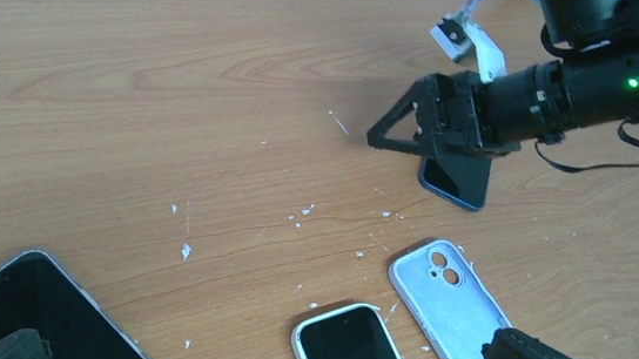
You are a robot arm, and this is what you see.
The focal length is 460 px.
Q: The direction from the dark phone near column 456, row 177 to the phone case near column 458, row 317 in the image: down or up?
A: down
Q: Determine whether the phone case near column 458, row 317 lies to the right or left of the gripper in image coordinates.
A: right
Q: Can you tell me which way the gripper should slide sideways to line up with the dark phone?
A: right
